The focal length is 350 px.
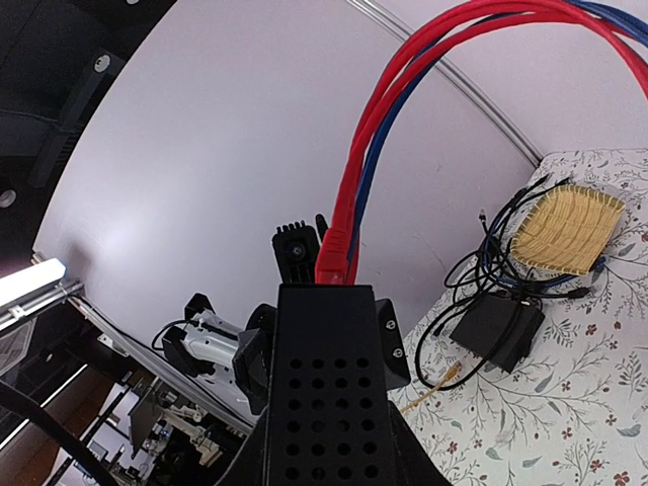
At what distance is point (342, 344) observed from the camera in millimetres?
80

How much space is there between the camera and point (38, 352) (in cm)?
331.3

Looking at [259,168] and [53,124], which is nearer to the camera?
[259,168]

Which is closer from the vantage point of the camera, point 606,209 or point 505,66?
point 606,209

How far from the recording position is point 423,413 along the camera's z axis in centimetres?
51.8

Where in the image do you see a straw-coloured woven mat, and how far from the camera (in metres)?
(567, 228), 0.483 metres

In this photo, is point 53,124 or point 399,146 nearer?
point 399,146

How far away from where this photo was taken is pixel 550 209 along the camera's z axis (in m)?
0.538

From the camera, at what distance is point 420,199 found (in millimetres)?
756

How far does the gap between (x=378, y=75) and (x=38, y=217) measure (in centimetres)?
352.6

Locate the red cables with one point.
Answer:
(347, 192)

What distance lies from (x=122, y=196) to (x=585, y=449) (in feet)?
3.139

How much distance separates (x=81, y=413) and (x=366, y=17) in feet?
18.331

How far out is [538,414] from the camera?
33.1 cm

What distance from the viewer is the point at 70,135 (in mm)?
2197

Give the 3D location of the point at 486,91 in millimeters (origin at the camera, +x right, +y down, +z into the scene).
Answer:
(369, -343, 682)

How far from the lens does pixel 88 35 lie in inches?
84.62

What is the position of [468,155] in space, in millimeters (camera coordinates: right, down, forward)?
(332, -200, 743)
